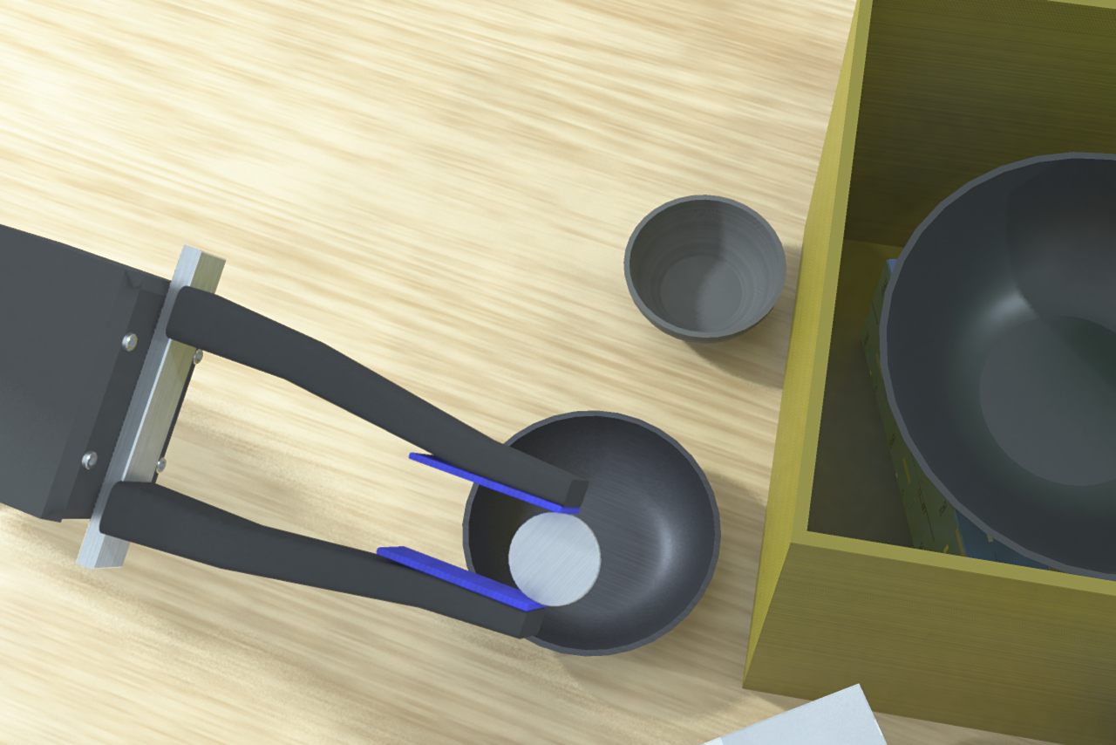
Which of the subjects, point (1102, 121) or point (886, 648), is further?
point (1102, 121)

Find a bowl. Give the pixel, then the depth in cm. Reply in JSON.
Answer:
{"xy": [704, 268], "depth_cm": 85.3}

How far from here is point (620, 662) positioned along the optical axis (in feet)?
2.517

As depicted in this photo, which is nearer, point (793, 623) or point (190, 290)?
point (190, 290)

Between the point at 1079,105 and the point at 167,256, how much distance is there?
483 millimetres

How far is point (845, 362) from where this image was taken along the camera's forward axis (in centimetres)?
82.8

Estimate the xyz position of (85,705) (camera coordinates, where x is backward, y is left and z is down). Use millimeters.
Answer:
(-766, 231, 162)

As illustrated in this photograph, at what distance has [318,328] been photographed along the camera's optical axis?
0.849 m

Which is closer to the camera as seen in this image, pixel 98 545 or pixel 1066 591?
pixel 98 545

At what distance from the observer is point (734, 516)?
31.39 inches

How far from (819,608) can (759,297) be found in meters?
0.249

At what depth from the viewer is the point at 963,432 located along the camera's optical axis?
68.8 cm

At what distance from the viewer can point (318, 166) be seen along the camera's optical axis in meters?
0.892

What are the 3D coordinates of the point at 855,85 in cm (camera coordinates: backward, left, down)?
(-64.2, -12.2, -11.7)

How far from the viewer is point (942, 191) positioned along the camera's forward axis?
80.0 centimetres

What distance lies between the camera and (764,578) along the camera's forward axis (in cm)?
70.9

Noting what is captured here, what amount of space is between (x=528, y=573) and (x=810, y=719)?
0.559 feet

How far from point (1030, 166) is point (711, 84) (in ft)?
0.880
